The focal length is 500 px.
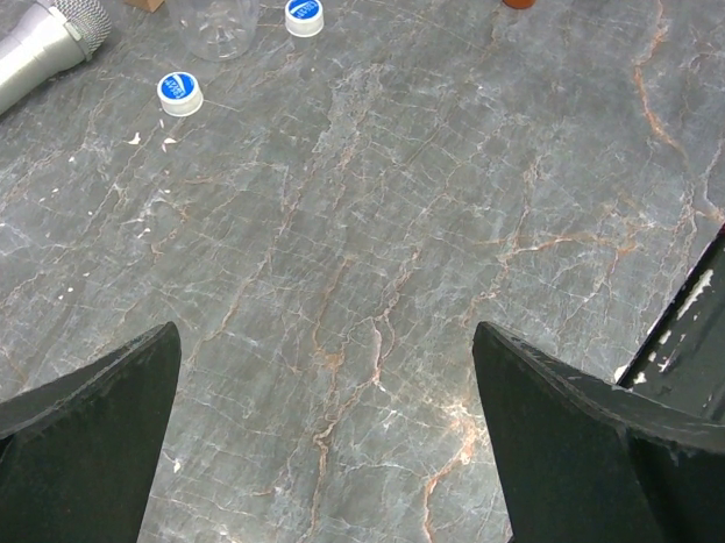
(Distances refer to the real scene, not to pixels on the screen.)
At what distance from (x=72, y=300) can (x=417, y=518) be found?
0.798 feet

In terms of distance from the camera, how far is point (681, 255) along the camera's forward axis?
344 mm

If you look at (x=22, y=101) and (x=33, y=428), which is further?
(x=22, y=101)

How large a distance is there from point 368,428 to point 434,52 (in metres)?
0.290

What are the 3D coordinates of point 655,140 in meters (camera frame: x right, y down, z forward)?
(0.214, -0.096, 0.379)

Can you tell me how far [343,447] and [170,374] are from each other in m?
0.168

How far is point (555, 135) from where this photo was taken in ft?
1.231

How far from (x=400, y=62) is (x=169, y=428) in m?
0.311

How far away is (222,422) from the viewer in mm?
284

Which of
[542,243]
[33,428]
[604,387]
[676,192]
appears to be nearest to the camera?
[33,428]

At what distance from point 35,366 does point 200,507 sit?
0.431ft

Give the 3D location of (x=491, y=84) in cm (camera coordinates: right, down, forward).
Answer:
(9.8, -14.4, 39.1)

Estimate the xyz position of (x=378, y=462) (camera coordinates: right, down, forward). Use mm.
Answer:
(9, 107, 282)

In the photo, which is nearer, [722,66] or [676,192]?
[676,192]

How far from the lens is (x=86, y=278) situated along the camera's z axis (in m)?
0.312

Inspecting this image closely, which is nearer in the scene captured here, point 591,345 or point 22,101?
point 591,345

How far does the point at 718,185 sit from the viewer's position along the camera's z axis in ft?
1.204

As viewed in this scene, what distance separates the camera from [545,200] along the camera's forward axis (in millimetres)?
353

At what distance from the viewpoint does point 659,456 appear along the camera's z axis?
6.9 centimetres

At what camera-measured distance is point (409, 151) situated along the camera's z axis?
0.362m

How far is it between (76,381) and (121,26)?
396mm

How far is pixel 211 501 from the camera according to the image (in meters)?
0.268

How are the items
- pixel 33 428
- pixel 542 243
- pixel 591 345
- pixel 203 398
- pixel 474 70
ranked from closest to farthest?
pixel 33 428, pixel 203 398, pixel 591 345, pixel 542 243, pixel 474 70
